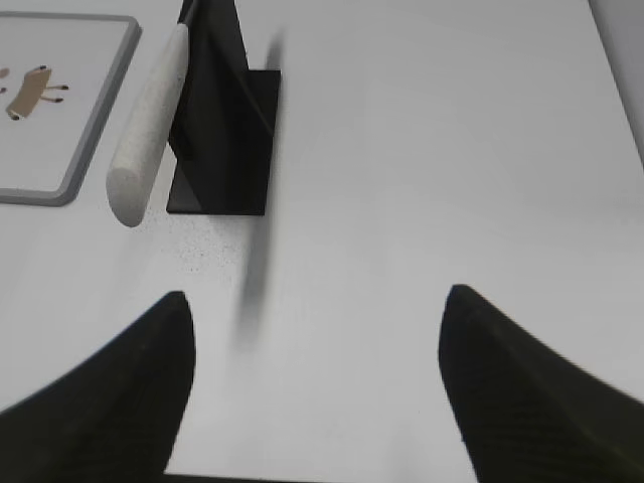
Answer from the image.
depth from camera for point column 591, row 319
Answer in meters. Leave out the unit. 0.342
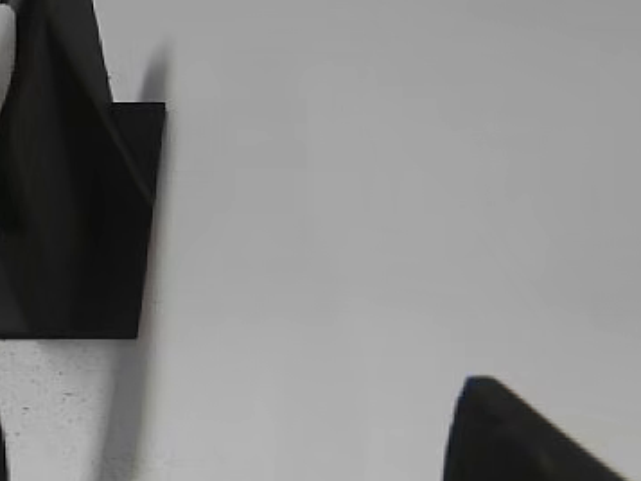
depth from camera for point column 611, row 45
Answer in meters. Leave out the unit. 0.530
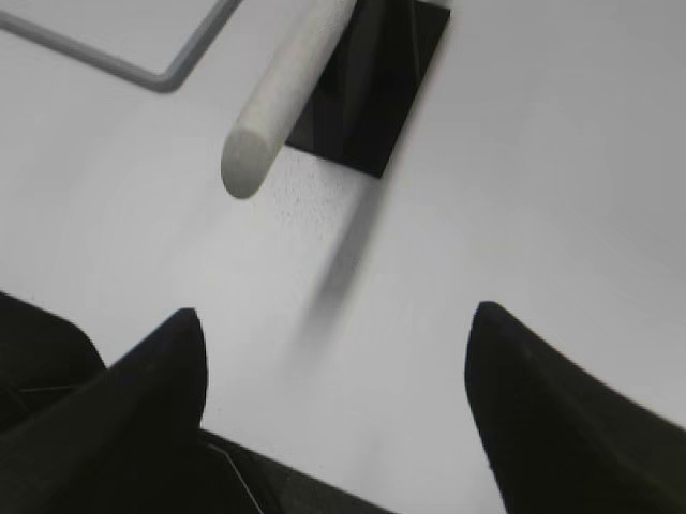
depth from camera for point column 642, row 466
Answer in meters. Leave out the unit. 0.062
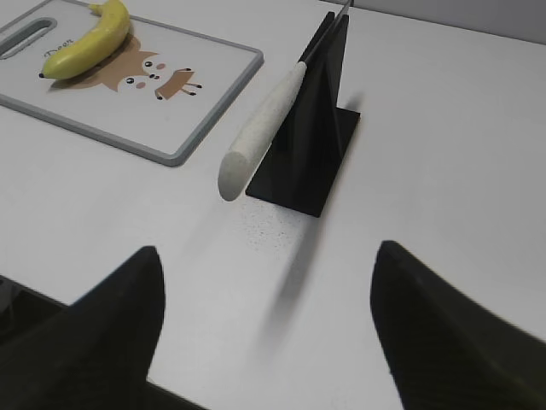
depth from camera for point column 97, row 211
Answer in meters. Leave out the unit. 0.405
